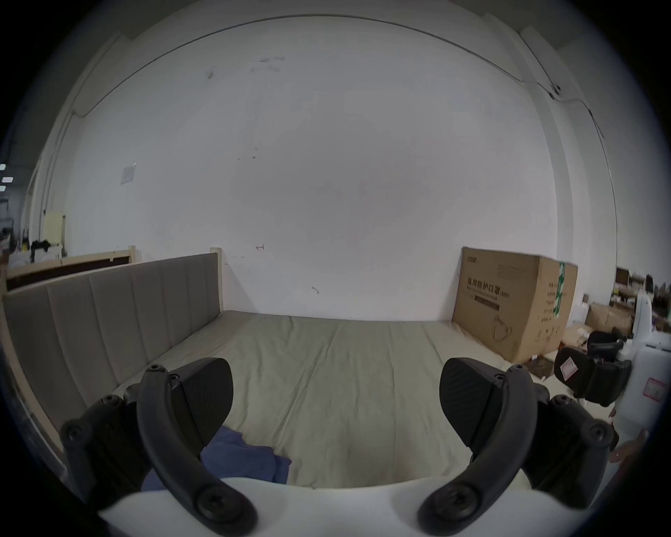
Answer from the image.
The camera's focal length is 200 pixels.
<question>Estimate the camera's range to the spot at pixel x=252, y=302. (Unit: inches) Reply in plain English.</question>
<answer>I'd estimate 44 inches.</answer>
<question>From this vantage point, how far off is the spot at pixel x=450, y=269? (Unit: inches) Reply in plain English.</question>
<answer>Maybe 45 inches.</answer>
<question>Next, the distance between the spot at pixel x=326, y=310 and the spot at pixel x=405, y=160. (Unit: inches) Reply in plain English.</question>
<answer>It comes to 40 inches.</answer>
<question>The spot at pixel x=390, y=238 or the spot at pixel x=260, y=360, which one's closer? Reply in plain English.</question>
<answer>It looks like the spot at pixel x=260, y=360 is nearer.</answer>
